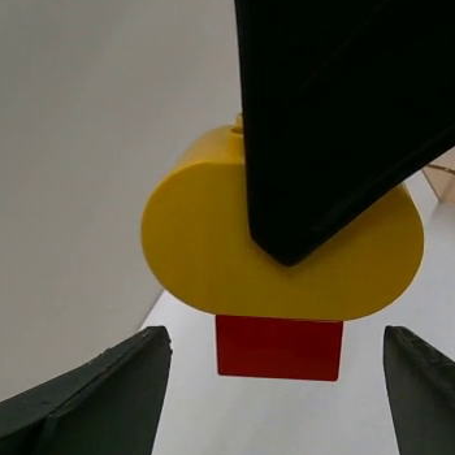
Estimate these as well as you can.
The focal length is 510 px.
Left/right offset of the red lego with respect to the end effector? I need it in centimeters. 0.2 to the right
